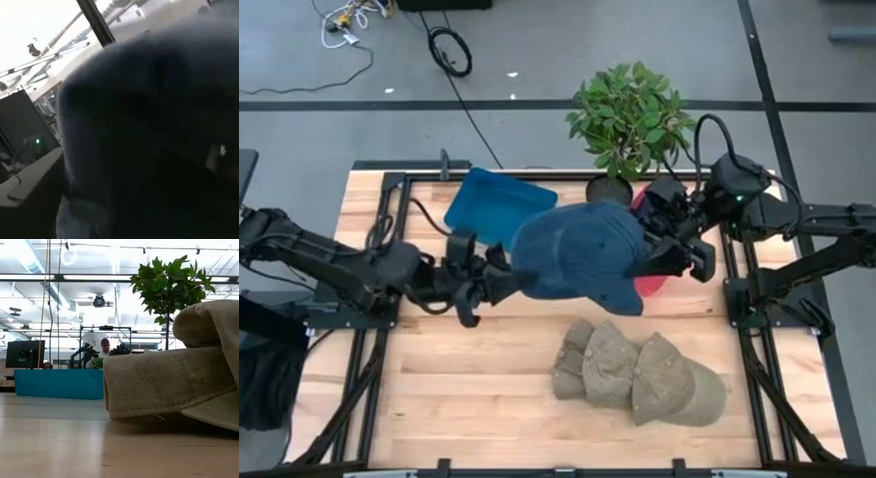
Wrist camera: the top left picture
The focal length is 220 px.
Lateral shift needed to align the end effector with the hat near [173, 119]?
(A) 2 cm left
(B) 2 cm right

(B) 2 cm right

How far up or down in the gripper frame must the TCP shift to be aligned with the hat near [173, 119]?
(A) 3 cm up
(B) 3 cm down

(A) 3 cm up

